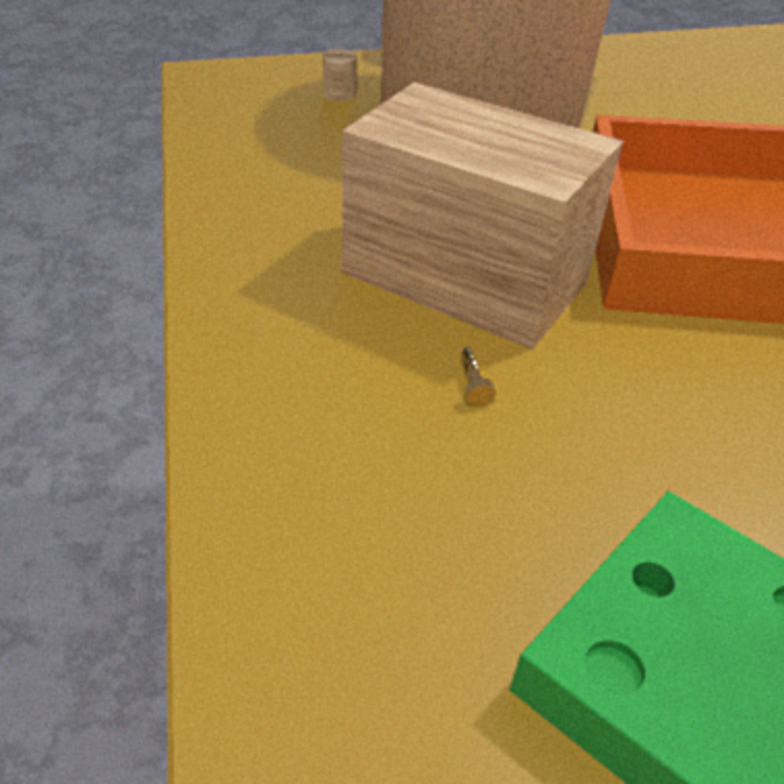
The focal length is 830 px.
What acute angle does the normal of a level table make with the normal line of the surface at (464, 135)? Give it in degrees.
0
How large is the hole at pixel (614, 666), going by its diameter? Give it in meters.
0.017
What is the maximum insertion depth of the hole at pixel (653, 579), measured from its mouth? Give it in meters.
0.013
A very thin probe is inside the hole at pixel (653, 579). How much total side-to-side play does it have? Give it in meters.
0.013
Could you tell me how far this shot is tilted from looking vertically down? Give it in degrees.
47
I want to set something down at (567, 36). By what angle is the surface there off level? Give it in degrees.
89
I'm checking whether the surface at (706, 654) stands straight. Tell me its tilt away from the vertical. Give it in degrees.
90
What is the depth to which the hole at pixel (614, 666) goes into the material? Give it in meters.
0.004
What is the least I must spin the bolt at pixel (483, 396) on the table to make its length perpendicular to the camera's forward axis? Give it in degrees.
81
